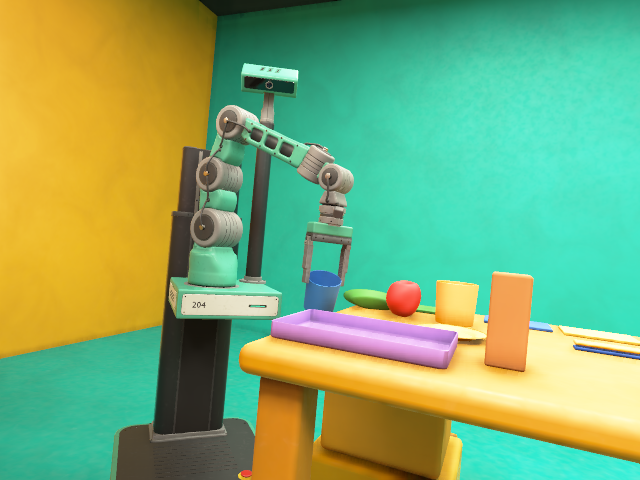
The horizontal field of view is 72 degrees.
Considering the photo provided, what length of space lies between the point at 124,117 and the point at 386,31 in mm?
2385

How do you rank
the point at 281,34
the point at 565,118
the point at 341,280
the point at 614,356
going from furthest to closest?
the point at 281,34 > the point at 565,118 > the point at 341,280 > the point at 614,356

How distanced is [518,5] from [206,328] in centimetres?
357.9

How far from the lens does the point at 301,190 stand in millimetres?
4183

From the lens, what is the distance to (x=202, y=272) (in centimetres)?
124.6

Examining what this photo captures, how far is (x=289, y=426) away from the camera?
69.4 centimetres

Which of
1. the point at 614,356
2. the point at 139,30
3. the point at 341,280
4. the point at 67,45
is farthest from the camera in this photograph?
the point at 139,30

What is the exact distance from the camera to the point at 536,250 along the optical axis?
3.412 metres

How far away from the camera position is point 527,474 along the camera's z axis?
6.388 ft

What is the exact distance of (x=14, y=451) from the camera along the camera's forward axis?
176.0 cm

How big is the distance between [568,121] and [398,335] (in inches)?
127.89

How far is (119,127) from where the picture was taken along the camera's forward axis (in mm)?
3570

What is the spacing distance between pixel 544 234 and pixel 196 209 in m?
2.895

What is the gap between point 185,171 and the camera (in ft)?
4.749

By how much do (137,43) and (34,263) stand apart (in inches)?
77.58

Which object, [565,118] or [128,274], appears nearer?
[565,118]

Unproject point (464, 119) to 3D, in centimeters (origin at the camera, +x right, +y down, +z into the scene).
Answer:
(120.2, -100.2, 364.5)

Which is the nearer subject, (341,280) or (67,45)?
(341,280)

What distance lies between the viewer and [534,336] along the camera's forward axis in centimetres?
100.3

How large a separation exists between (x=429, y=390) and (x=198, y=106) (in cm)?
438.9

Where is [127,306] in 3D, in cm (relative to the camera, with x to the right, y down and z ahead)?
(-167.1, 57.7, 380.6)

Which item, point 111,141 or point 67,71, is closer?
point 67,71

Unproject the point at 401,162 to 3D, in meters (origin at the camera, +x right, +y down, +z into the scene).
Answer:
(0.712, -0.677, 3.831)
